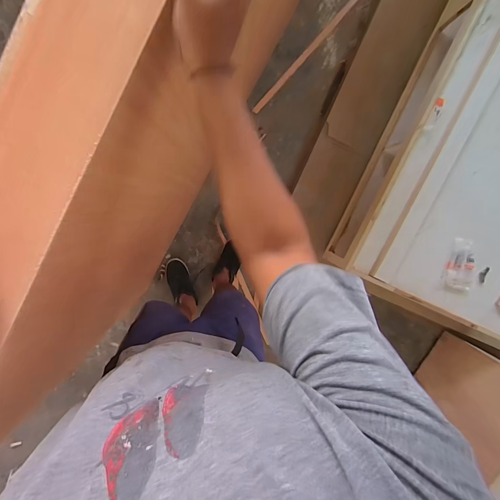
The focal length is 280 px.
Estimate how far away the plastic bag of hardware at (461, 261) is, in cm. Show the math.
Endpoints: (467, 239), (456, 290)
True size: about 19.0 cm
Apparent size = sqrt((467 - 456)^2 + (290 - 239)^2) = 52 px
Depth = focal length * true size / apparent size = 280 * 19.0 / 52 = 102.3 cm
